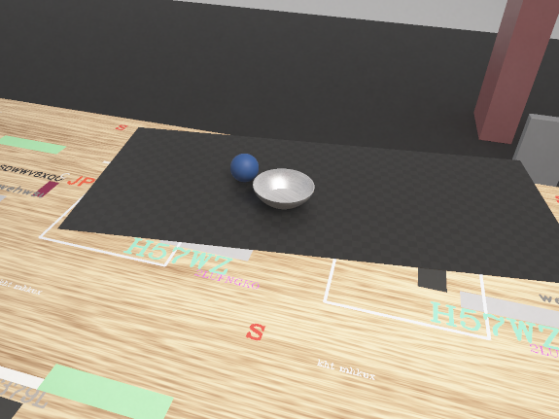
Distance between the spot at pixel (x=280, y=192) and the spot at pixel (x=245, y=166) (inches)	2.3
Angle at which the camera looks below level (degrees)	36
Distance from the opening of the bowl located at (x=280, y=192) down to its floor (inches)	0.8
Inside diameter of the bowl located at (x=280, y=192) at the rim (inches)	3.1
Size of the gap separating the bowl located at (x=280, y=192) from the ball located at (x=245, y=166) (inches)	0.4
